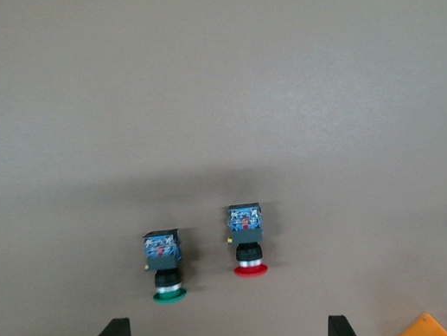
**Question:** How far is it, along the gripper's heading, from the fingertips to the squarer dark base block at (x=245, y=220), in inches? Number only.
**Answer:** 7.9

